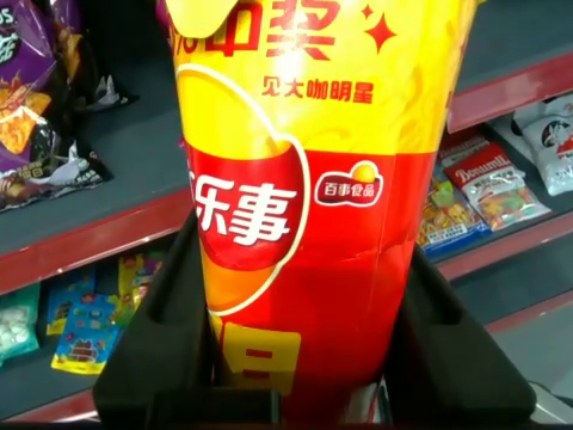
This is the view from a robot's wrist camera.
estimated depth of the surface at [383, 342] - 78 mm
measured depth of the surface at [55, 157] - 373 mm
range delta the surface at [568, 252] minus the surface at [334, 219] - 989 mm
distance between the surface at [334, 219] and the surface at [568, 252] - 1238 mm
greater camera distance (the surface at [269, 245], the surface at [473, 115]) - The surface at [473, 115]
the surface at [239, 315] range from camera - 72 mm
